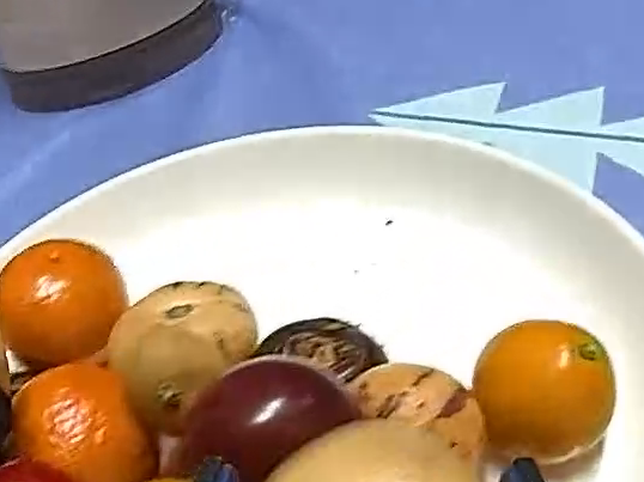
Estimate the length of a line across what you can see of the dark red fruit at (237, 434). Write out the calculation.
Physical size ≈ 3.8 cm
Edges: (185, 473), (322, 371)
Size in the image = sqrt((322 - 185)^2 + (473 - 371)^2) = 171 px
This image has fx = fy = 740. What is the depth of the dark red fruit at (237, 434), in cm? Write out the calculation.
Distance from the camera = focal length * physical size / size in the image = 740 * 3.8 / 171 = 16.4 cm
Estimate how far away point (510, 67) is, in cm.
37.7
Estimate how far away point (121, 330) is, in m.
0.207
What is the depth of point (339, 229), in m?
0.274
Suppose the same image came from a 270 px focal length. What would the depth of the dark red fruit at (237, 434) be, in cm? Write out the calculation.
Distance from the camera = focal length * physical size / size in the image = 270 * 3.8 / 171 = 6.0 cm
